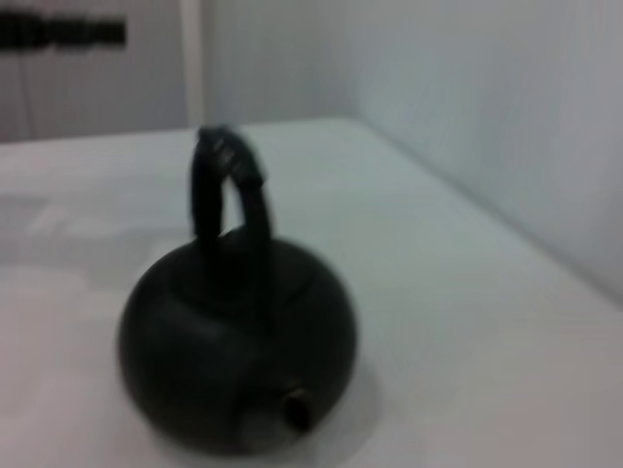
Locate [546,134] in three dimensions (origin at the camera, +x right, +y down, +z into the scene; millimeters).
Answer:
(190, -84, 494)

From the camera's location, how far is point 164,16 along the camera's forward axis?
48.61 inches

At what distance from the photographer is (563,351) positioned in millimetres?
405

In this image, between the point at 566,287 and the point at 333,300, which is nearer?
the point at 333,300

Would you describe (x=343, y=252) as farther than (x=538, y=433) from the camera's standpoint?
Yes

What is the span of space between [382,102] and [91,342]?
0.455m

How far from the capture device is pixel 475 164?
582 mm

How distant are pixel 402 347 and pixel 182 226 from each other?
0.229m

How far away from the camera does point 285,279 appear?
0.300 metres

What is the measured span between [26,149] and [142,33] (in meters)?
0.672

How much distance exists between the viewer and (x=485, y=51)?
539 mm

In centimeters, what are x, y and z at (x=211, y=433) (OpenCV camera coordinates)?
(-5.1, 9.4, 28.3)

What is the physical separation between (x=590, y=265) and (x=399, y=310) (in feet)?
0.552

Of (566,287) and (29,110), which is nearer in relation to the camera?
(566,287)

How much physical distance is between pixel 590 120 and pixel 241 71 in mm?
786

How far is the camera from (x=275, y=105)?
1006 millimetres

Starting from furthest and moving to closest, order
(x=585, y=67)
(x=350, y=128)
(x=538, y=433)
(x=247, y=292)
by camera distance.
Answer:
(x=350, y=128), (x=585, y=67), (x=538, y=433), (x=247, y=292)

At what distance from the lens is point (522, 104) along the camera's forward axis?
51.2 centimetres

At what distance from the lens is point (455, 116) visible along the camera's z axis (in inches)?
23.44

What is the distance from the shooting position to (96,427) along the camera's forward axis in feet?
1.081

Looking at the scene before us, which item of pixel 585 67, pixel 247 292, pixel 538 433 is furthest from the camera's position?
pixel 585 67

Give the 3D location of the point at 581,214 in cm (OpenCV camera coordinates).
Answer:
(21.2, -1.7, 47.8)

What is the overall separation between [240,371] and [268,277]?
46 mm
